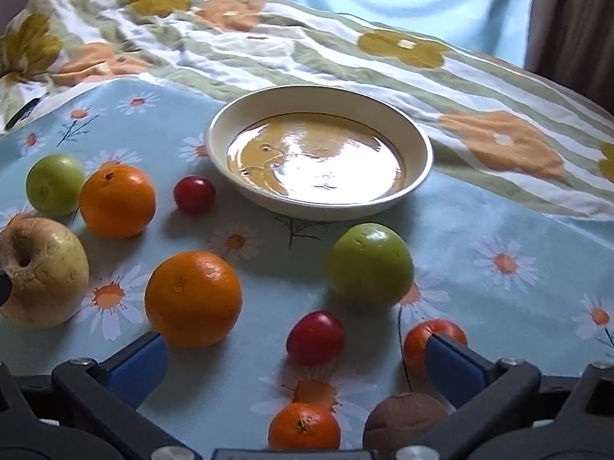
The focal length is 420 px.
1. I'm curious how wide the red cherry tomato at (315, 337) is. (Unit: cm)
I'd put it at 3.7 cm.
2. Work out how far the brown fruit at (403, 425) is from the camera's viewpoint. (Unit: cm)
18.3 cm, roughly.
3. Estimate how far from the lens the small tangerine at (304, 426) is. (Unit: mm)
The small tangerine at (304, 426) sits about 186 mm away.
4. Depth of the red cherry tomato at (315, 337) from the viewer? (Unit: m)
Looks like 0.232 m.
